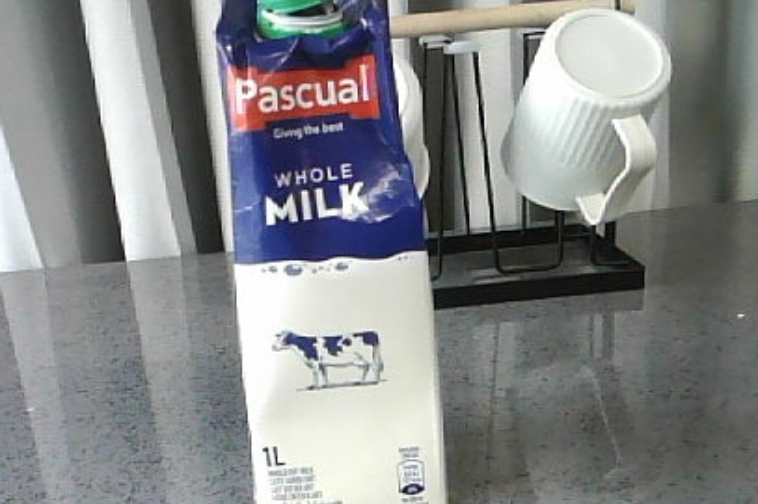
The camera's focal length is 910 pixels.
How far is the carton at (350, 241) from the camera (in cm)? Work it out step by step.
True size ≈ 6.5 cm
Edges: (234, 251), (425, 236)
Apparent size = √((425 − 234)² + (251 − 236)²) = 192 px
Distance = focal length × true size / apparent size = 910 × 6.5 / 192 = 30.8 cm
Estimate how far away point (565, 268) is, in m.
0.620
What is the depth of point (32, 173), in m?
0.718
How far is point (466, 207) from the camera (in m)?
0.682
